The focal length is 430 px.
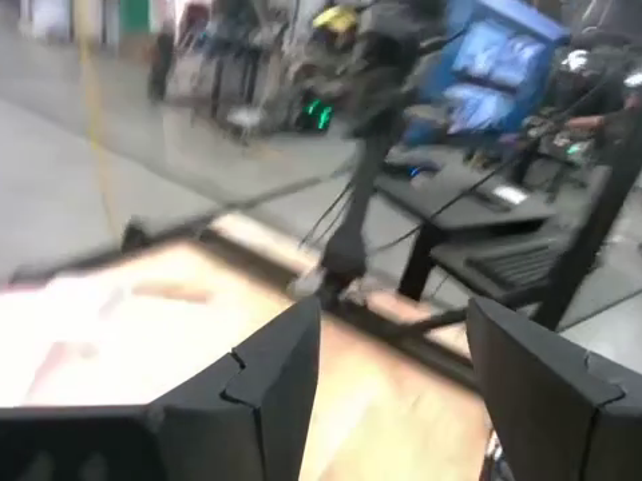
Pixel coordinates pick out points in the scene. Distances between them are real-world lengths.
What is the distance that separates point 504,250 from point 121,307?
880mm

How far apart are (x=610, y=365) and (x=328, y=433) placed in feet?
1.962

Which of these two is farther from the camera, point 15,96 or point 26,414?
point 15,96

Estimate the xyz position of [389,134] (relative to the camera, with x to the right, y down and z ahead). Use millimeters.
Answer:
(79, -121, 490)

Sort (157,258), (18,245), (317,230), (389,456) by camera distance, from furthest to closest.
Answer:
1. (317,230)
2. (18,245)
3. (157,258)
4. (389,456)

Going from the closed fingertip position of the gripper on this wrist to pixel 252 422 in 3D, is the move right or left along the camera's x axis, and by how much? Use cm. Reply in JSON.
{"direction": "left", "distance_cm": 2.9}

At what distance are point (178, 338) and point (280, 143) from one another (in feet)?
13.952

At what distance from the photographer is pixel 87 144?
346.4 centimetres

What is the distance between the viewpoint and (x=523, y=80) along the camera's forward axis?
131.2 cm

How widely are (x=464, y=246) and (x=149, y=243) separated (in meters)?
0.728

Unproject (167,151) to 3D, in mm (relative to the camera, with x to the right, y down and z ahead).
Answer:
(-1268, -743, 3735)

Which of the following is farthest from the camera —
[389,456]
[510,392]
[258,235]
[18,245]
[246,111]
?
[246,111]

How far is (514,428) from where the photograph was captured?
7.9 cm

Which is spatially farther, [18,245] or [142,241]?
[18,245]

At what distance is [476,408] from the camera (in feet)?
2.321

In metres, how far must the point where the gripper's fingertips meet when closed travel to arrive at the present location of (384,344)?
0.707

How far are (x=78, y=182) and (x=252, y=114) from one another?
2189mm

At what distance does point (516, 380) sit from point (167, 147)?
403.1 centimetres

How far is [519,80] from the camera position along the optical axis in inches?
50.94

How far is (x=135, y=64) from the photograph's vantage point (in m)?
5.735

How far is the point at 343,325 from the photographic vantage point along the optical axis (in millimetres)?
824

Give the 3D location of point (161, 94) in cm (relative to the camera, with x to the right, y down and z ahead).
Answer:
(-177.7, -164.2, 501.5)

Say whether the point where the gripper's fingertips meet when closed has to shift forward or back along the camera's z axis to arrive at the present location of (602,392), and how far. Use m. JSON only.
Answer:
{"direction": "back", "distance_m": 0.050}

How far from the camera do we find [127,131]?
3884mm

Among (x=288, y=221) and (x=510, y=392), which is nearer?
(x=510, y=392)

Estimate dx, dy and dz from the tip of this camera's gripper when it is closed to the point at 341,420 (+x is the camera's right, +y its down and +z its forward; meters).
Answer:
(0.011, 0.244, 0.523)

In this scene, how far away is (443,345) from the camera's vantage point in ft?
2.668
